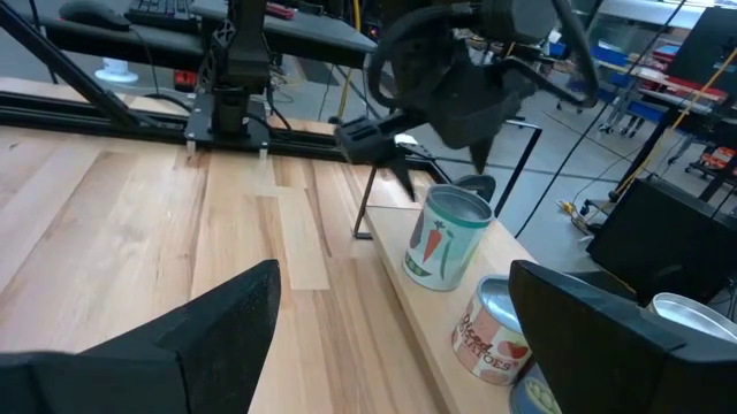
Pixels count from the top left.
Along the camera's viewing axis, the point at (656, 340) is 0.06 metres out.
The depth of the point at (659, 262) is 1.92 metres.
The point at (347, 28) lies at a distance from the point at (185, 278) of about 0.97 metres.
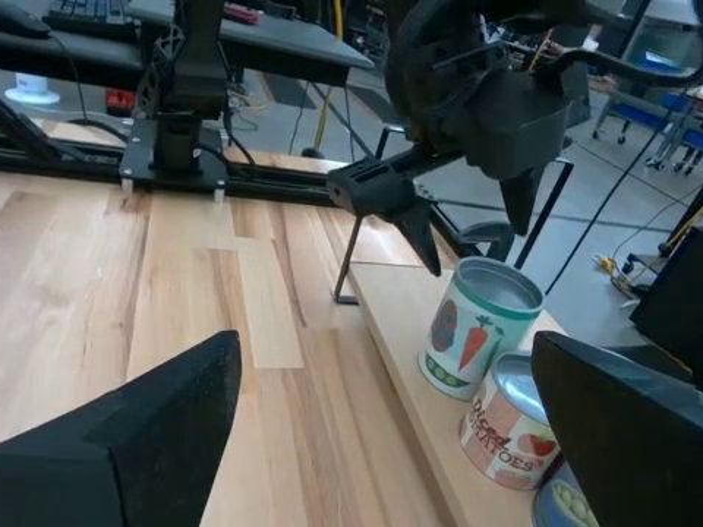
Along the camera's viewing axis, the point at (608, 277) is 2.76 metres out.
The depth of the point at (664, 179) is 4.52 metres.
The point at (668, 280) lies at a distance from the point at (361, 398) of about 2.29 metres.
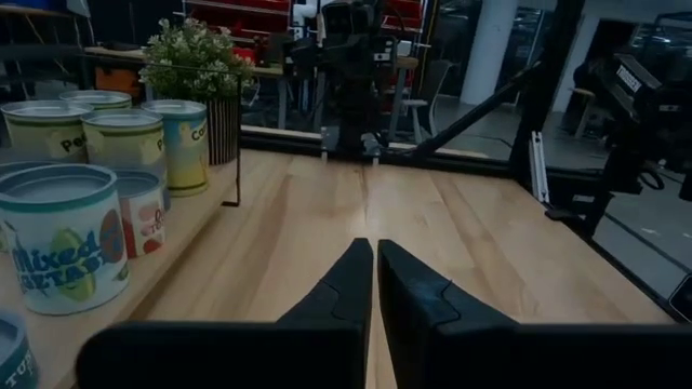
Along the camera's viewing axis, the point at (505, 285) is 0.41 metres out.
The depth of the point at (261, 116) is 3.69 metres.
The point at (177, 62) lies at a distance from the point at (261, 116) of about 3.25 metres.
